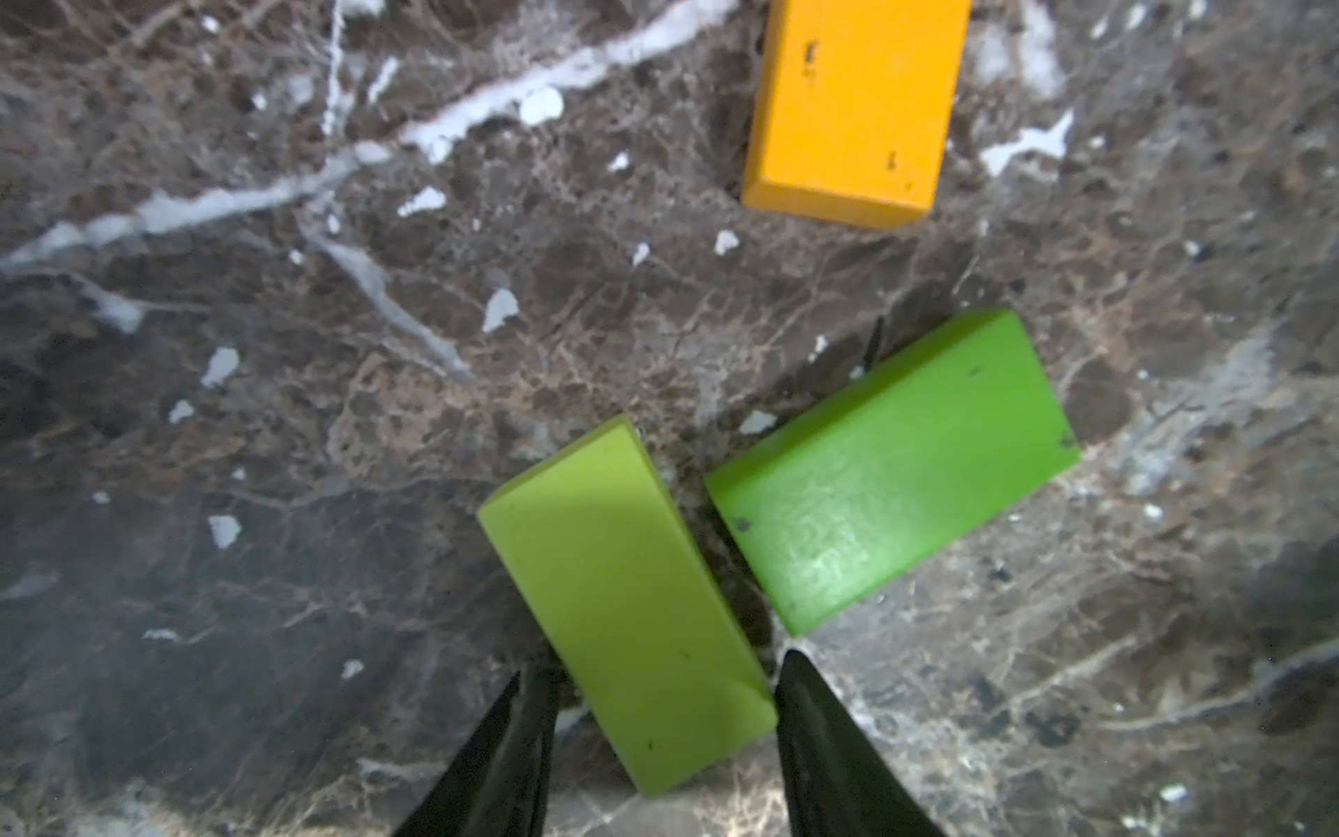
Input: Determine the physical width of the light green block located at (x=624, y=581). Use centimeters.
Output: I'd put it at 3.0 centimeters.
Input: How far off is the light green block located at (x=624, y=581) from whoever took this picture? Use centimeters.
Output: Approximately 8.2 centimeters.
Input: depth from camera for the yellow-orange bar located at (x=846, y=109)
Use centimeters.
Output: About 7.4 centimeters from the camera.
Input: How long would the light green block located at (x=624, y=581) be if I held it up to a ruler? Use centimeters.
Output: 6.2 centimeters, roughly.
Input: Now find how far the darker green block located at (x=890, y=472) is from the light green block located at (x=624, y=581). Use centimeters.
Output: The distance is about 4.9 centimeters.
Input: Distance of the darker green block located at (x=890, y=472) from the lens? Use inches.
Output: That's 3.2 inches.
